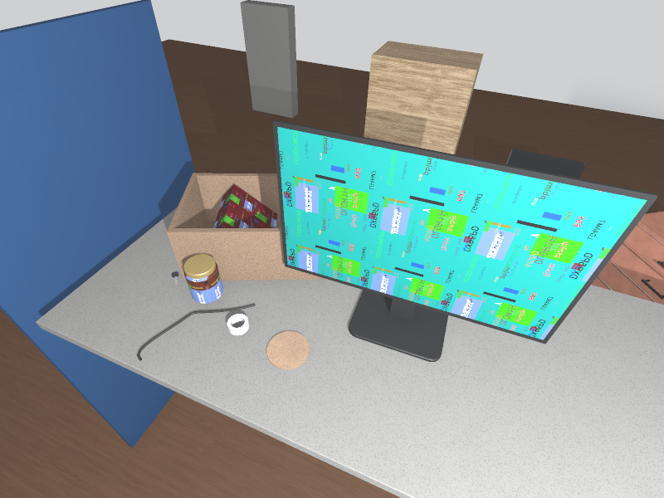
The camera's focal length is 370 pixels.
the surface at x=9, y=449 distance from lens = 147 cm
camera-to-coaster at x=288, y=350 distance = 83 cm
nearer item, the surface at x=352, y=451 vs the jar at x=203, y=278 = The surface at x=352, y=451
